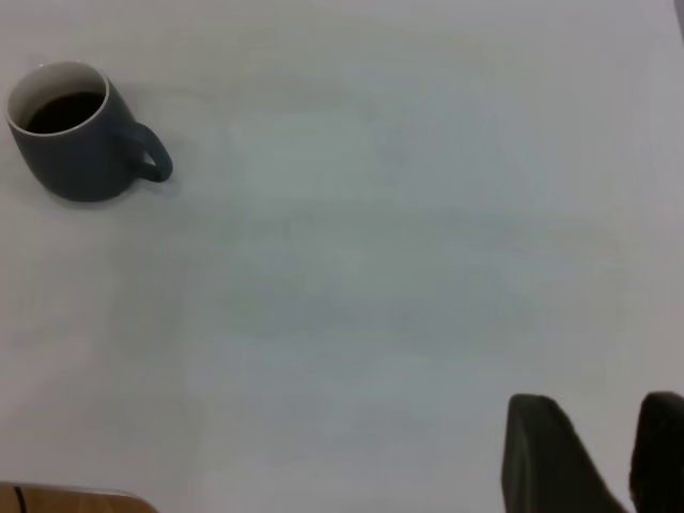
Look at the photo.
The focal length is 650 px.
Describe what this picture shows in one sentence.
A dark grey mug with dark liquid in it stands on a pale, mostly empty surface, with two black gripper fingers at the lower right edge.
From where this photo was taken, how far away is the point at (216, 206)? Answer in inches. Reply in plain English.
The point at (216, 206) appears at a camera distance of 22.6 inches.
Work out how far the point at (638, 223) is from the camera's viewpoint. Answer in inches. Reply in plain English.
The point at (638, 223) has a depth from the camera of 22.2 inches.
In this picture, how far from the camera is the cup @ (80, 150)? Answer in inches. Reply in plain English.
From the lens, the cup @ (80, 150) is about 20.3 inches away.
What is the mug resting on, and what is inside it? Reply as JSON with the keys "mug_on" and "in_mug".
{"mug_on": "pale surface", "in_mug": "dark liquid"}
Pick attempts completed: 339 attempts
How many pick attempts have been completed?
339 attempts
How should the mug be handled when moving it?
Keep it upright and move slowly.
